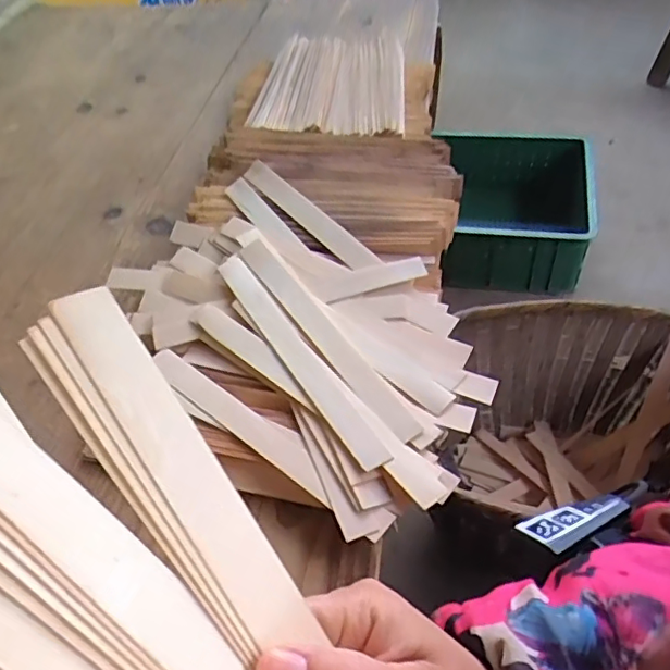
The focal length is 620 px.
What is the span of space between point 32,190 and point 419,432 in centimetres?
58.5

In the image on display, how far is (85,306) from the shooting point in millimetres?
208

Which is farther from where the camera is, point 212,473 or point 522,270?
point 522,270

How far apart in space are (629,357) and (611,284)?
17.87 inches

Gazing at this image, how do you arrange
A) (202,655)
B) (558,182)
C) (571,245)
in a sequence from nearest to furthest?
(202,655) < (571,245) < (558,182)

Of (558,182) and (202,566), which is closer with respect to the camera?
(202,566)

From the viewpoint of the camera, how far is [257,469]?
44.9cm

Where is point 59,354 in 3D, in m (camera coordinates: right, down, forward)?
(-0.089, 0.006, 0.198)

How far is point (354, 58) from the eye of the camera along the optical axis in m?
0.841

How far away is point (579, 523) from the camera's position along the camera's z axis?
331mm

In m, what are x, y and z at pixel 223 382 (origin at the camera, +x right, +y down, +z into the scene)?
(-0.090, 0.038, 0.494)

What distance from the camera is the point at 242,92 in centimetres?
82.1

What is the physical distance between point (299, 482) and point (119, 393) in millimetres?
249

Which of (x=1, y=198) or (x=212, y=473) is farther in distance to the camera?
(x=1, y=198)

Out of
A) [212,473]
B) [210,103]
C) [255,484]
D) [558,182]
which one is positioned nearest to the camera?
[212,473]

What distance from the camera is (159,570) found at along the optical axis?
0.192m

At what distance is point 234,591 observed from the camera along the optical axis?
0.199 metres

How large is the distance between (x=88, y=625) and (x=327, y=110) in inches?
27.95

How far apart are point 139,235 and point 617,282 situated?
3.113ft

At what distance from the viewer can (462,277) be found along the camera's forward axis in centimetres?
117.1

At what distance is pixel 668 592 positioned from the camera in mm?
259

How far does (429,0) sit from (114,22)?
540 millimetres

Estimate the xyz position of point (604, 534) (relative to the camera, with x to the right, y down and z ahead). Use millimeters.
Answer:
(144, 107, 329)
